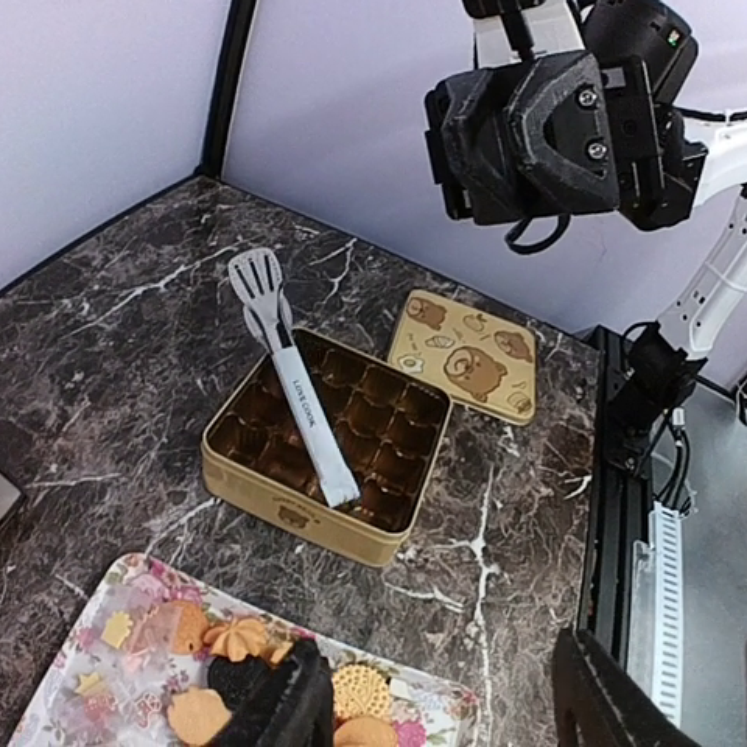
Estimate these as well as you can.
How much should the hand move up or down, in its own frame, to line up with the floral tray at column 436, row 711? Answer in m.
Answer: 0.285 meters down
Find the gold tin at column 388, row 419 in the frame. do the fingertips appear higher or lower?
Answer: lower
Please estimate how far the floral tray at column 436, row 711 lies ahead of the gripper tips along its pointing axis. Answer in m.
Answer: 0.153 meters
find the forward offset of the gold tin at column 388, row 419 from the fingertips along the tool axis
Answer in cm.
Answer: 36.2 centimeters
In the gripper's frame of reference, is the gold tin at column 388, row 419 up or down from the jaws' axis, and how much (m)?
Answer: 0.145 meters down
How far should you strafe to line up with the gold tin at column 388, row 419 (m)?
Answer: 0.044 meters to the left
